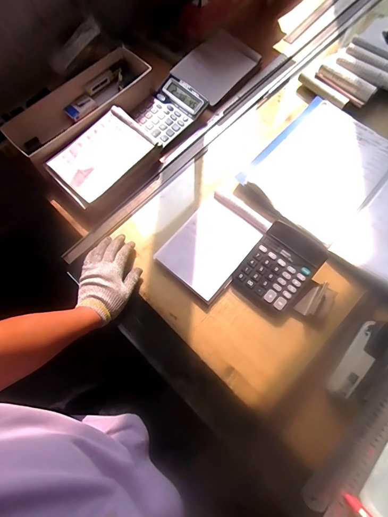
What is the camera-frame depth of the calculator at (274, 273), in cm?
55.5
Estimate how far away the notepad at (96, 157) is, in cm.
64.6
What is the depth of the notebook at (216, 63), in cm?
75.9
